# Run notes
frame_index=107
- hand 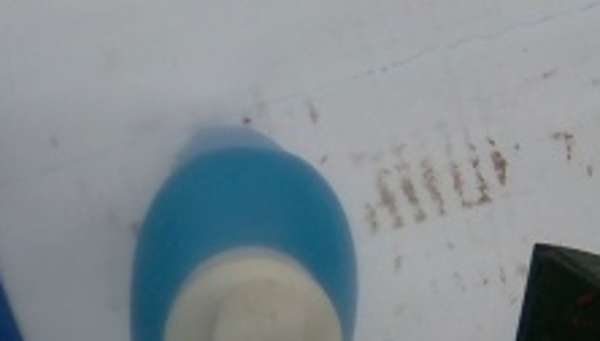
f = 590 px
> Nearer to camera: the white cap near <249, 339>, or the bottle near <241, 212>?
The white cap
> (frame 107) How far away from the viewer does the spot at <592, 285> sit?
0.086 m
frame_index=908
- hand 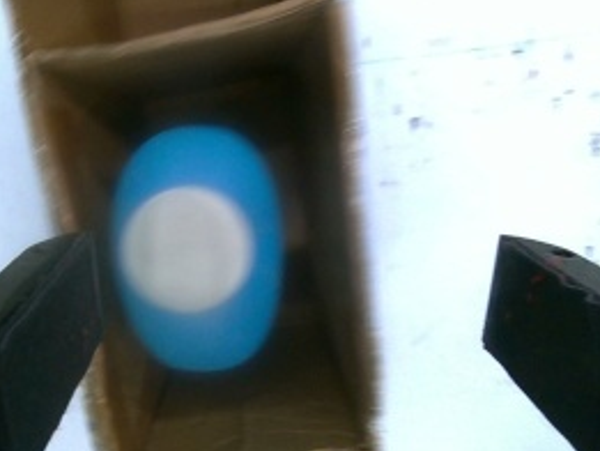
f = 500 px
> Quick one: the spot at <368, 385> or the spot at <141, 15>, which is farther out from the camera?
The spot at <141, 15>
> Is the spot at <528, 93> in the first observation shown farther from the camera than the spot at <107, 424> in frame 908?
Yep
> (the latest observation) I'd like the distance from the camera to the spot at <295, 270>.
0.322 m
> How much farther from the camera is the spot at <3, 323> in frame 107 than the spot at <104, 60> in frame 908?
0.110 m
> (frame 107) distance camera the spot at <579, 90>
0.312 m
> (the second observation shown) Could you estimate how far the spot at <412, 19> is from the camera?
0.315 m
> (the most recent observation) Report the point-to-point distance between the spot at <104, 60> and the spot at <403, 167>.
0.215 m
